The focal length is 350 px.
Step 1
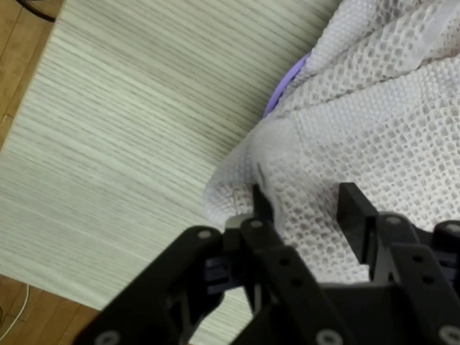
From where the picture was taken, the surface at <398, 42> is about 16.2 cm away.
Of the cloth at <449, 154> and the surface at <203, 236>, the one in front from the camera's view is the surface at <203, 236>.
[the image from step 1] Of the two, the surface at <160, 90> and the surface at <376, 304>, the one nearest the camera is the surface at <376, 304>.
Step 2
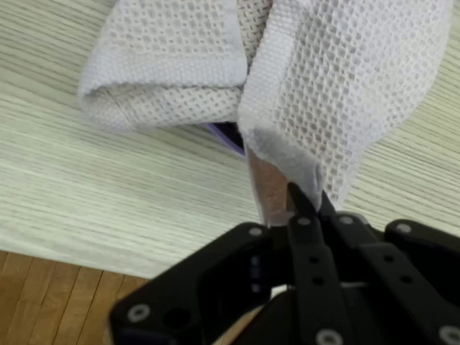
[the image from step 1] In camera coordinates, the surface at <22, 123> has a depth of 21.0 cm.
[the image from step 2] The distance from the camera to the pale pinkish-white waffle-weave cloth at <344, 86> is 17.1 cm.
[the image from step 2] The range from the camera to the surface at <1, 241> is 22.5 cm.
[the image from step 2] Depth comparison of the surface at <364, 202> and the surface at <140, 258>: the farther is the surface at <364, 202>.
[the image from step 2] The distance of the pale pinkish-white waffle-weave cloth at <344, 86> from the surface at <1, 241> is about 22.4 cm.
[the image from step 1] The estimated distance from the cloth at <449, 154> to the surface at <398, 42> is 6.4 cm.
